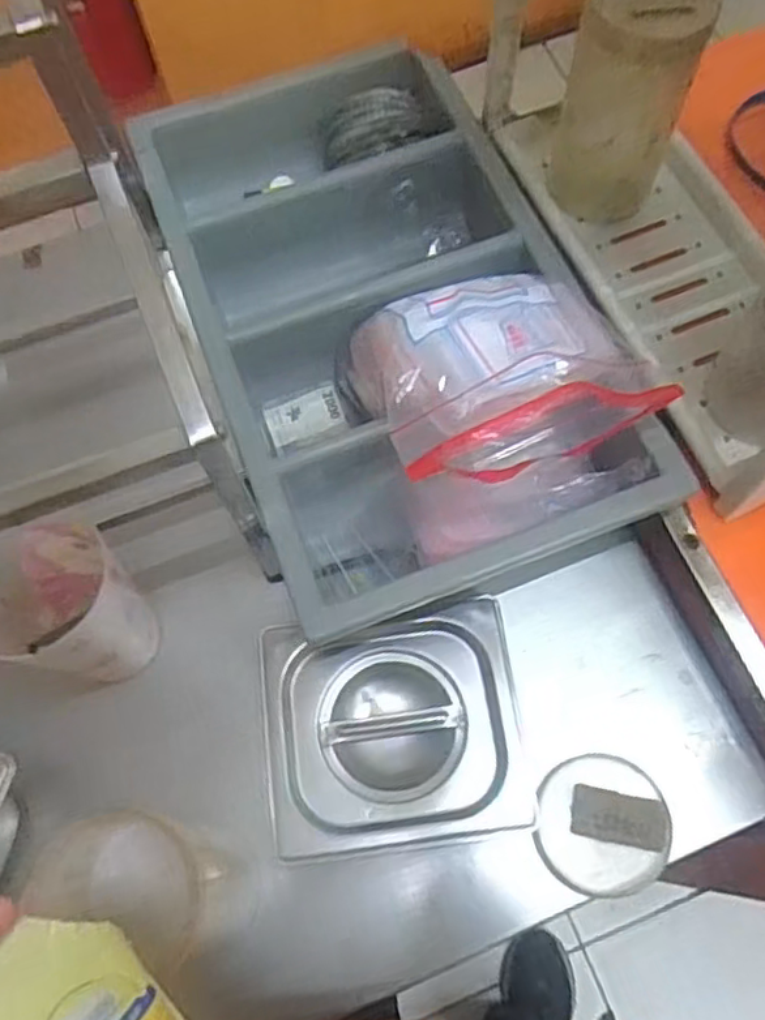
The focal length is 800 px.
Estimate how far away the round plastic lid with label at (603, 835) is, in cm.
53.6
